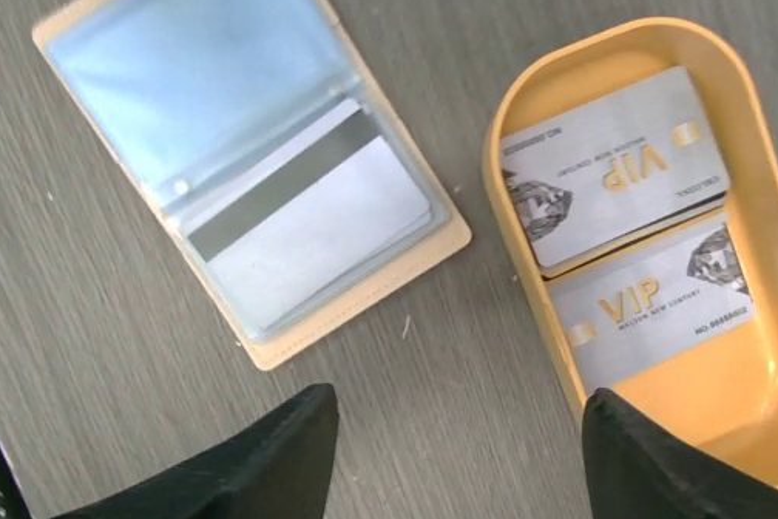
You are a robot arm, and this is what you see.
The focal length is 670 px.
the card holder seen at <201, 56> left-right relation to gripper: Left.
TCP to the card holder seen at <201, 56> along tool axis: 16.2 cm.
